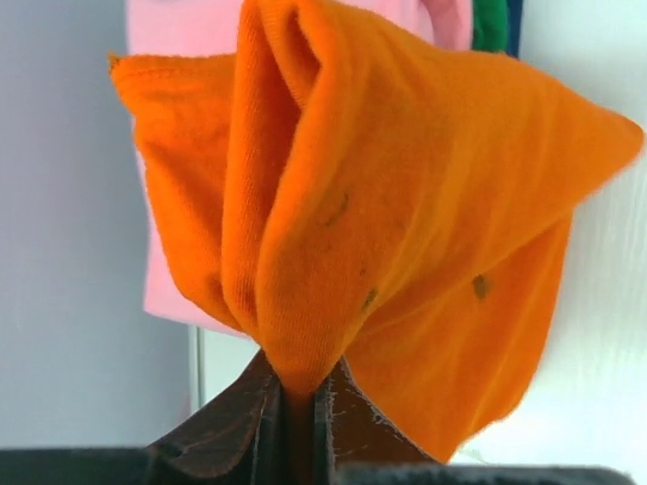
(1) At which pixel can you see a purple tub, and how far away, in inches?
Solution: no purple tub visible
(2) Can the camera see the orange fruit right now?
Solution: no
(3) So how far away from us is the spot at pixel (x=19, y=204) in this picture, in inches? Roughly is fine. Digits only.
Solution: 14
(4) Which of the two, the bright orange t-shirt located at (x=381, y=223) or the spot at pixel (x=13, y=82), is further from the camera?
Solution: spot at pixel (x=13, y=82)
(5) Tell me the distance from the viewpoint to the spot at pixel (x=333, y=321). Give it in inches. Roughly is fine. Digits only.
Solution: 4
